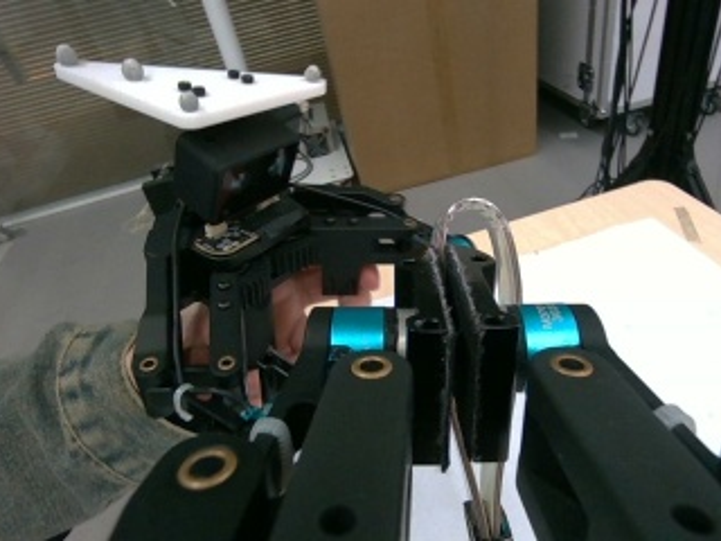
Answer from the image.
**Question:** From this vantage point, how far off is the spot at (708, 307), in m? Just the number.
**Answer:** 0.393

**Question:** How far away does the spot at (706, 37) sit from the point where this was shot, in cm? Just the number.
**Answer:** 104.6

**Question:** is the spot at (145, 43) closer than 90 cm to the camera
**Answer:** no

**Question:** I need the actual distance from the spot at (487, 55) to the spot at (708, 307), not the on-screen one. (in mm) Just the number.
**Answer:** 1515

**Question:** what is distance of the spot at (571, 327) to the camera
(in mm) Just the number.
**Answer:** 83

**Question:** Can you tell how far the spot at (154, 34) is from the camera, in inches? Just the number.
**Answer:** 83.4

